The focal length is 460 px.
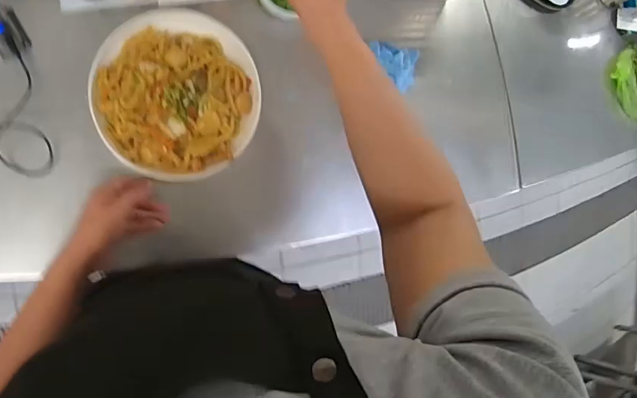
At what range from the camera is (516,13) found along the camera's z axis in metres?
0.963

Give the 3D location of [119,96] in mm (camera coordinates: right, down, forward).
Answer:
(-252, -130, 541)

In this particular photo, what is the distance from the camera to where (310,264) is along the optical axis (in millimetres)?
1605

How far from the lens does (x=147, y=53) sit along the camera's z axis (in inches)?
22.57

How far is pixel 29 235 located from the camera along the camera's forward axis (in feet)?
1.848

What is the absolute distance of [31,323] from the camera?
38.9cm

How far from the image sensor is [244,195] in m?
0.837

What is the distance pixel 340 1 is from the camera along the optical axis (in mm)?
442

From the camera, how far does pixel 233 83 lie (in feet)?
2.017

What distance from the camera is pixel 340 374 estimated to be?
25.6cm
